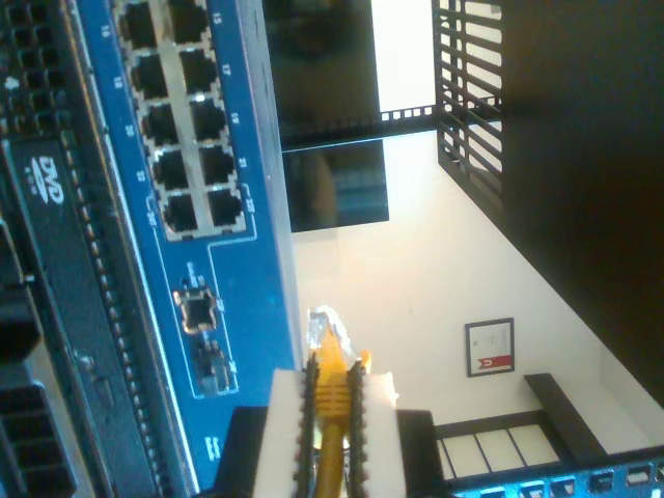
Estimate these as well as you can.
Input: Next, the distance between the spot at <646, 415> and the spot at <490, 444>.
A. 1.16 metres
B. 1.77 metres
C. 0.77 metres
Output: C.
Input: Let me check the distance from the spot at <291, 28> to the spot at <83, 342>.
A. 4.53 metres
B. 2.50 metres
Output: B.
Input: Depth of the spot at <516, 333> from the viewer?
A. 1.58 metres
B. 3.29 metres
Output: B.
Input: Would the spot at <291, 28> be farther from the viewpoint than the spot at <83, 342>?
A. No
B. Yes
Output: B.
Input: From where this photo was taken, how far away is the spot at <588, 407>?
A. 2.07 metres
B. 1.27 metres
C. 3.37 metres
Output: C.
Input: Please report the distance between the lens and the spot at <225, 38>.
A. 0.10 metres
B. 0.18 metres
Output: B.
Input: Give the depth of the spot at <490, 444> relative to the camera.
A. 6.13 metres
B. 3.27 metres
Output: B.
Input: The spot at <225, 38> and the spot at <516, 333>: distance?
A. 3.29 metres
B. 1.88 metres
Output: A.
